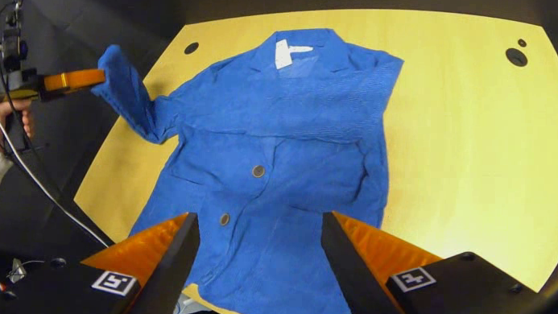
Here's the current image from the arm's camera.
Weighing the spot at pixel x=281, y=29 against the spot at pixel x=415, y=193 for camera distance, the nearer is the spot at pixel x=415, y=193.
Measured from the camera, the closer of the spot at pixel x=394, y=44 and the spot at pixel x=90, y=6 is the spot at pixel x=394, y=44.
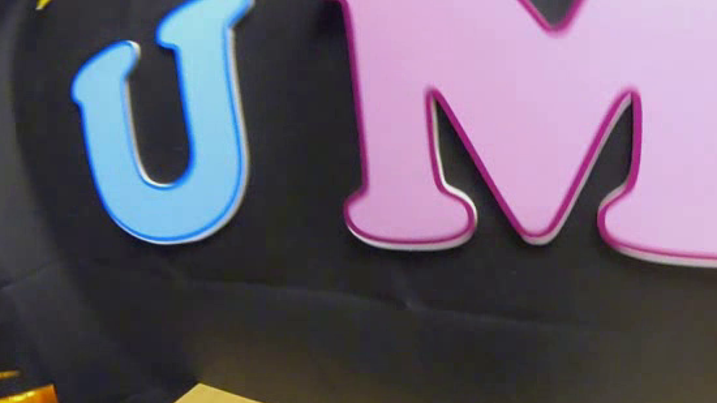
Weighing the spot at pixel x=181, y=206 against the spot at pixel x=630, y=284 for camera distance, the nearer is the spot at pixel x=630, y=284.
